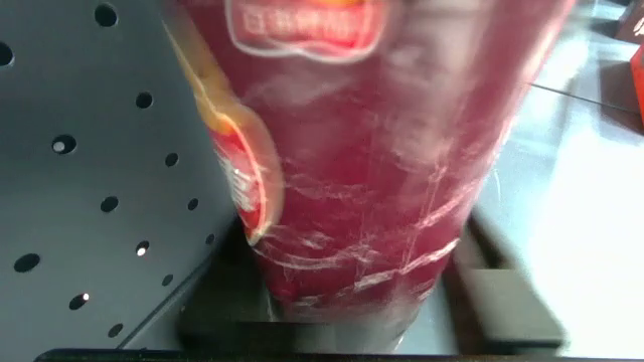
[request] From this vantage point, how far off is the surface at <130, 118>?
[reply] 9.6 centimetres
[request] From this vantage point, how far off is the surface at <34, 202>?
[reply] 8.3 centimetres
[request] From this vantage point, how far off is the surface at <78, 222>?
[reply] 9.5 centimetres
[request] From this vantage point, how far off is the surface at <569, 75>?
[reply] 39.1 centimetres
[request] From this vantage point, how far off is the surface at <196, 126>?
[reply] 11.8 centimetres
